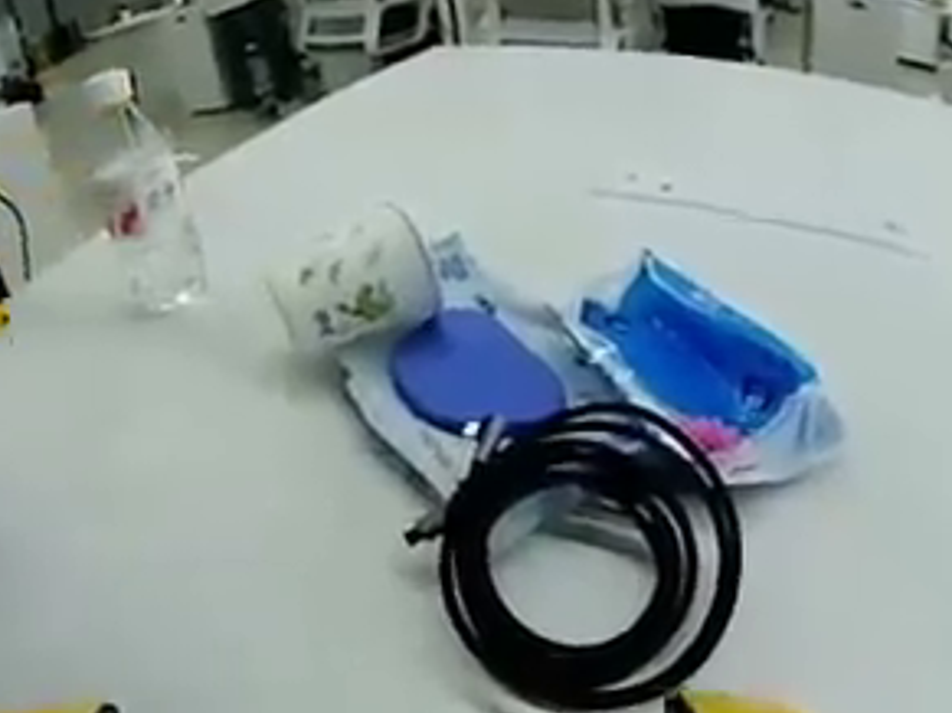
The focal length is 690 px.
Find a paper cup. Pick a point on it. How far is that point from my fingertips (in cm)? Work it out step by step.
Where the fingertips would meet: pixel (445, 699), depth: about 12.8 cm
Paper cup: pixel (351, 279), depth: about 35.5 cm
Ahead = object depth - fingertip depth = 35.5 - 12.8 = 22.7 cm
Right of the fingertips: about -3.0 cm
Down from the fingertips: about -12.7 cm
Straight-line distance = sqrt(ahead^2 + right^2 + down^2) = sqrt(22.7^2 + (-3.0)^2 + (-12.7)^2) = 26.2 cm
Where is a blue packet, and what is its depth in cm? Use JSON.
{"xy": [705, 358], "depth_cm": 31.2}
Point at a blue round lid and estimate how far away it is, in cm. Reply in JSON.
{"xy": [482, 364], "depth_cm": 35.7}
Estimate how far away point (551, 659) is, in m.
0.226
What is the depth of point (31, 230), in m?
1.901
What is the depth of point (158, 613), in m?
0.278
